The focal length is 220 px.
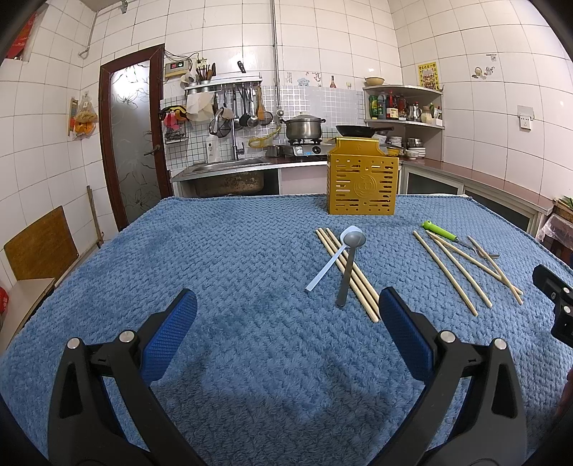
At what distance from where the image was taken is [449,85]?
3.881 feet

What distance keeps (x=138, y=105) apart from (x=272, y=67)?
3.794 feet

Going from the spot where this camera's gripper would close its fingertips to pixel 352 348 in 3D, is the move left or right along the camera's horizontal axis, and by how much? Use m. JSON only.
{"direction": "right", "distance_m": 0.060}

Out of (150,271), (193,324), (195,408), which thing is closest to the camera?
(195,408)

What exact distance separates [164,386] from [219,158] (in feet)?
5.51

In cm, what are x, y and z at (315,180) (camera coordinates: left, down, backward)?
(-18.4, -30.0, -135.7)

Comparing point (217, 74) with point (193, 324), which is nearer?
point (193, 324)

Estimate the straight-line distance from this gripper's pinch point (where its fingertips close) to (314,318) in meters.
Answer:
0.10

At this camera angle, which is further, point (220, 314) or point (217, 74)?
point (217, 74)

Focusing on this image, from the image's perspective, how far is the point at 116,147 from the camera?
139.5cm

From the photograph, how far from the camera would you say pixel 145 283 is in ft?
0.86

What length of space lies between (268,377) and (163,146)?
1840mm

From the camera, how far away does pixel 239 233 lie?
0.41 m

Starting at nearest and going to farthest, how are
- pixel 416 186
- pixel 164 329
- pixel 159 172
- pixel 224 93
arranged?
pixel 164 329 < pixel 416 186 < pixel 224 93 < pixel 159 172

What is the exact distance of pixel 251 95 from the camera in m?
1.46

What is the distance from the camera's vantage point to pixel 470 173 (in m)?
1.05

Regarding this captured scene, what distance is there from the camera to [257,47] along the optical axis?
135.1 cm

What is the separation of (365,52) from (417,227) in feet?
6.91

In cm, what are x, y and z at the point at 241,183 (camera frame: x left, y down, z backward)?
(26.3, -26.5, -127.8)

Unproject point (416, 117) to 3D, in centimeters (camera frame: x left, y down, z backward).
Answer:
(-109.5, -93.5, -145.7)

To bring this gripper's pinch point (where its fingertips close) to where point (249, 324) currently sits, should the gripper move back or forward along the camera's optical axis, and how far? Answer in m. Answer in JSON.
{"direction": "forward", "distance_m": 0.077}

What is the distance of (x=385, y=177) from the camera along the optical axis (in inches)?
16.99

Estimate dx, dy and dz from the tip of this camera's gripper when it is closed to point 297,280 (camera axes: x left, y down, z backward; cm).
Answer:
(-1.5, 3.1, -14.2)

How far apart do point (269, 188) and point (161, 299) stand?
3.890 ft

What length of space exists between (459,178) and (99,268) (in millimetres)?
1488

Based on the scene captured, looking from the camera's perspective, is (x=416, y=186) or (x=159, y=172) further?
(x=159, y=172)

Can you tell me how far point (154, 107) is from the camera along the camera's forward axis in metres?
1.35
